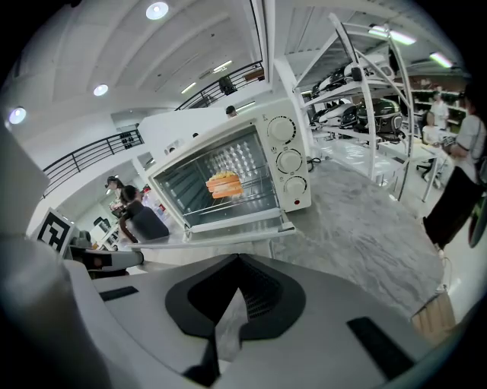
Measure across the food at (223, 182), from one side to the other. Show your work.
Actual size ≈ 7.7 cm
Edge pixels: (222, 171), (226, 196)
Size in pixels = √((226 - 222)² + (196 - 171)²) = 25 px
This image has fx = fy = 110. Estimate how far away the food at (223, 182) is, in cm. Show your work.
Depth = focal length × actual size / size in pixels = 110 × 7.7 / 25 = 33.9 cm
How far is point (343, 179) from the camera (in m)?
0.324
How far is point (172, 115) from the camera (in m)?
3.038
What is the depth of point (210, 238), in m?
0.341
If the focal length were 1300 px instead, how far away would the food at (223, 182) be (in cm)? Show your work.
Depth = focal length × actual size / size in pixels = 1300 × 7.7 / 25 = 400.4 cm
